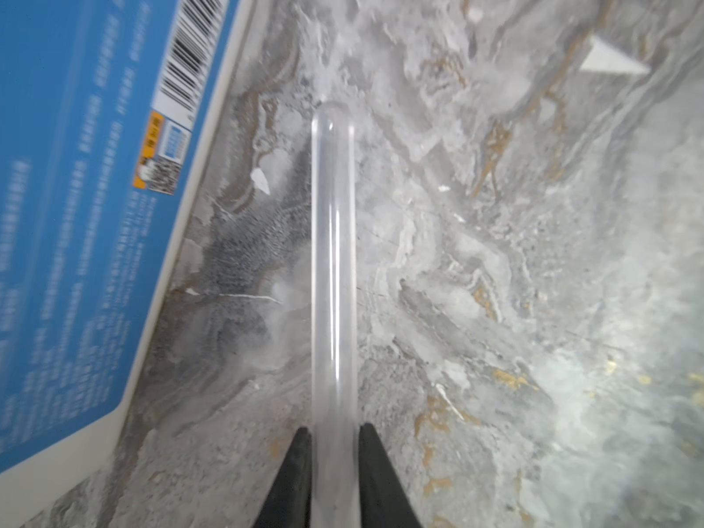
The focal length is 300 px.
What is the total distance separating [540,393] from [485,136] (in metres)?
0.088

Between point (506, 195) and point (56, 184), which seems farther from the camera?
point (506, 195)

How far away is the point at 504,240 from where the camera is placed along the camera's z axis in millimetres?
111

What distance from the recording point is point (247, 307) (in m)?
0.135

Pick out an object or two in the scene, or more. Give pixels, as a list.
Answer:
- clear tube [332,275]

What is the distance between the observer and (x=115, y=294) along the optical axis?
0.109 metres

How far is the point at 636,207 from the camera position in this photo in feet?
0.334

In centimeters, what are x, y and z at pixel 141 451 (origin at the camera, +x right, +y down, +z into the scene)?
(-11.5, 9.5, 15.1)

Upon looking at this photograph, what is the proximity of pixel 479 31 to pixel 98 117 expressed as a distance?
129mm

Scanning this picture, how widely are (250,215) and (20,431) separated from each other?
0.354ft

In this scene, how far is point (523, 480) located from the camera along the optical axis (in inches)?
4.29

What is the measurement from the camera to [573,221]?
0.106 metres

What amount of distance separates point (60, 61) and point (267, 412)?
132 mm

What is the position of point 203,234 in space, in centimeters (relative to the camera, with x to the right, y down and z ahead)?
(-7.3, -1.3, 14.1)

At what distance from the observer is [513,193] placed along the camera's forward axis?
11.0 cm

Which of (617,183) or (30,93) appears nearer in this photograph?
(30,93)

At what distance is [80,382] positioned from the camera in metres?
0.108

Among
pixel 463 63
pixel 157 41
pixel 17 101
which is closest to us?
pixel 17 101
